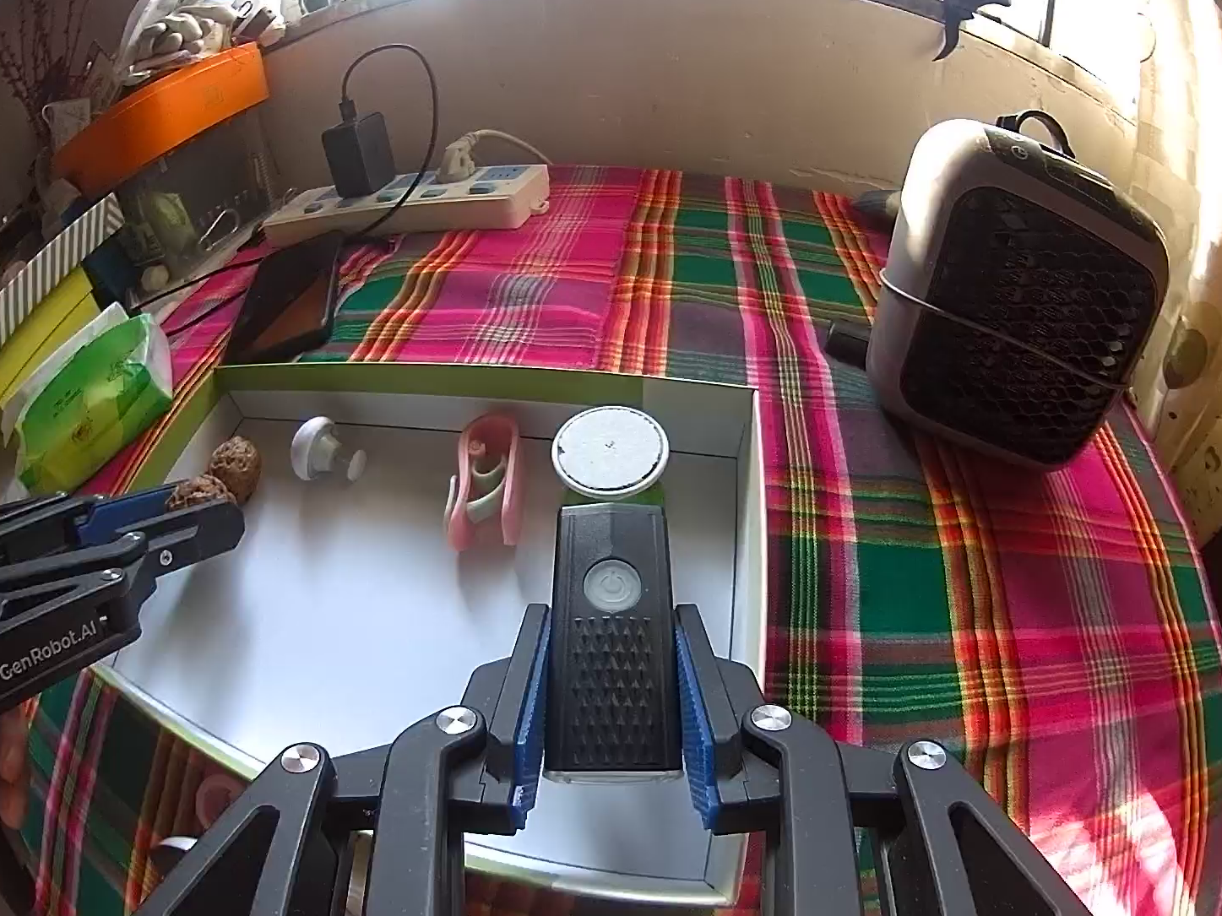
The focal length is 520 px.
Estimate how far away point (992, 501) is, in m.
0.171
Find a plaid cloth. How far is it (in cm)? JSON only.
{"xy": [996, 610], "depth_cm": 14.4}
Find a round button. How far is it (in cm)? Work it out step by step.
Pixel: (611, 584)
Endpoints: (583, 585), (641, 585)
Size in the image = 641 − 583 = 58 px
Physical size ≈ 1.3 cm
Depth = focal length × physical size ÷ size in the image = 520 × 1.3 ÷ 58 = 11.7 cm
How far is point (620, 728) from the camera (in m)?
0.094
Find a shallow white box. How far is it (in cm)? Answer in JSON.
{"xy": [344, 622], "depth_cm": 15.1}
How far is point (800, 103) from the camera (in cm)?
33.2
